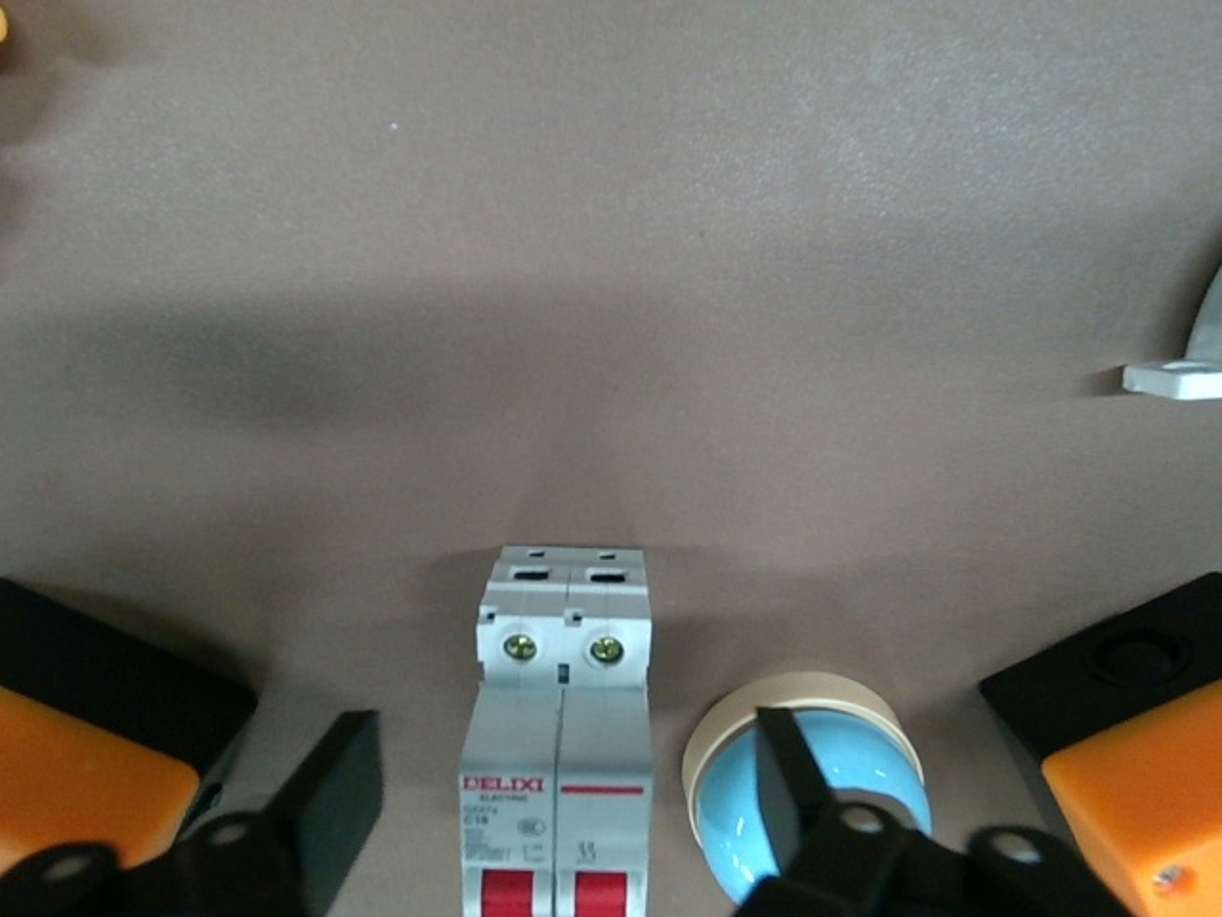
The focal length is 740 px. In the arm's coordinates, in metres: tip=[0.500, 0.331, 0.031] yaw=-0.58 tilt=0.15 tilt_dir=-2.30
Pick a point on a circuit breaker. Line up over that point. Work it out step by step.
Circuit breaker: at (558, 755)
Where the gripper would land: (567, 730)
Error right in the picture ≈ 0.001 m
Error up in the picture ≈ 0.013 m, after correcting for the viewing angle (in raw pixels, the point is below the landing spot)
Picture right, in the arm's axes = (cos(yaw), sin(yaw)) = (cos(-0.58), sin(-0.58)) = (0.836, -0.548)
Picture up, in the arm's axes = (-sin(yaw), cos(yaw)) = (0.548, 0.836)
Move = error right × picture right + error up × picture up = 0.001 × (0.836, -0.548) + 0.013 × (0.548, 0.836) = (0.008, 0.010) m
New position = tip + move = (0.500, 0.331) + (0.008, 0.010) = (0.508, 0.341) m
Length of the move = √(0.008² + 0.010²) = 0.013 m
Lined up before the move (within 0.02 m)? 0.013 < 0.02, so yes
